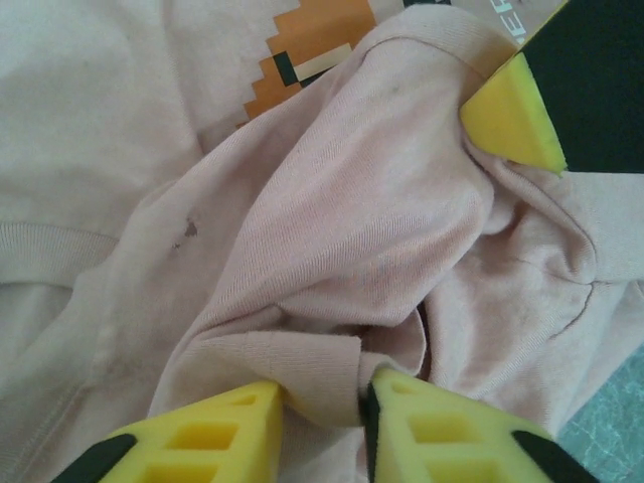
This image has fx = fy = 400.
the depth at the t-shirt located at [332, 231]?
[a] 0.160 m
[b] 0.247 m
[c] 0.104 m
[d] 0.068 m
[c]
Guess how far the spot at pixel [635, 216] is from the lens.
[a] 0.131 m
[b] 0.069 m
[a]
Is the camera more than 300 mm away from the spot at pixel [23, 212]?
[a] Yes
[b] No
[b]
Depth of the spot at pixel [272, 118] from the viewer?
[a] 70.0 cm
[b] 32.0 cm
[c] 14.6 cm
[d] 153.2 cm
[c]
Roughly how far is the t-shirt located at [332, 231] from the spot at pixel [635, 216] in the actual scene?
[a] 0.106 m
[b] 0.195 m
[a]
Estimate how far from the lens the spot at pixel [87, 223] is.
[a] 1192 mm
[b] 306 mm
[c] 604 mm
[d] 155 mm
[d]
